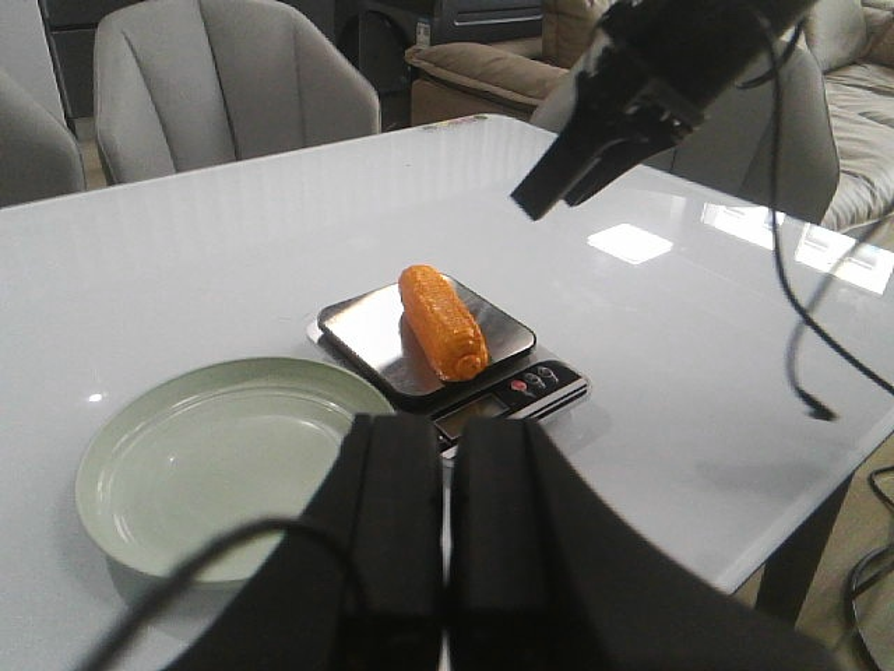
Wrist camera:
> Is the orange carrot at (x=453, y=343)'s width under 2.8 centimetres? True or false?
False
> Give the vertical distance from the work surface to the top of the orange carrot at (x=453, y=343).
7.9 centimetres
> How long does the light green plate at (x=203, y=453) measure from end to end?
19.6 centimetres
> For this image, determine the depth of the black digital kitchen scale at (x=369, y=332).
54.4 centimetres
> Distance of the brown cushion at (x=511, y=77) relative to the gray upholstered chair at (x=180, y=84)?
89.5 centimetres
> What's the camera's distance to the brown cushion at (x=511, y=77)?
177.7 centimetres
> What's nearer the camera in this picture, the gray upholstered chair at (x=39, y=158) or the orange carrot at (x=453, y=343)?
The orange carrot
